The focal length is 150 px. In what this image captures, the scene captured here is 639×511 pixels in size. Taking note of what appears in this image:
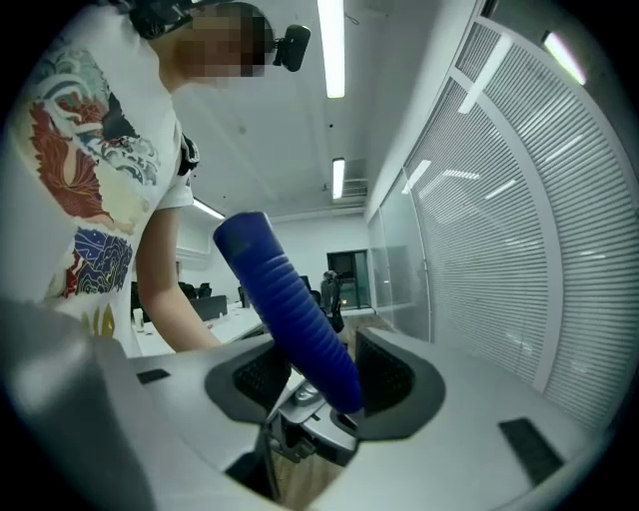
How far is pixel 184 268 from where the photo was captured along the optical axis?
378.0cm

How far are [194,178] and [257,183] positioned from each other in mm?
1614

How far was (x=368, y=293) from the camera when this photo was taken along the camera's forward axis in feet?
15.173

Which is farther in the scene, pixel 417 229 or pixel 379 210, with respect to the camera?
pixel 379 210

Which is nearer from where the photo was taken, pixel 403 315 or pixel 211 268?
pixel 403 315

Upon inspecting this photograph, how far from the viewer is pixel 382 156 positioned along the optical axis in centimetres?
228.8

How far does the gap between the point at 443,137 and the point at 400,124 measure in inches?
33.68

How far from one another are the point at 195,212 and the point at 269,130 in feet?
11.662

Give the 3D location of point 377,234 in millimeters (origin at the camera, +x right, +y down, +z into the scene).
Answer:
(1327, -496, 3429)

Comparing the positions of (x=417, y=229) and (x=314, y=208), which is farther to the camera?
(x=314, y=208)

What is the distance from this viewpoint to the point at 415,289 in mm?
1850

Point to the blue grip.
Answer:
[290,298]

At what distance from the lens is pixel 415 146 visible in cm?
133.3

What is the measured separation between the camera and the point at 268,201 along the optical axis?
4.442 m

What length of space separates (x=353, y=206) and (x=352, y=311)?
10.568 ft

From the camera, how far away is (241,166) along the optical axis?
2.915m

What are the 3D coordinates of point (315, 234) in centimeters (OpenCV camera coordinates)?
(-21.3, -65.6, 467.5)

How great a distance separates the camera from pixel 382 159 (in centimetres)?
232.4
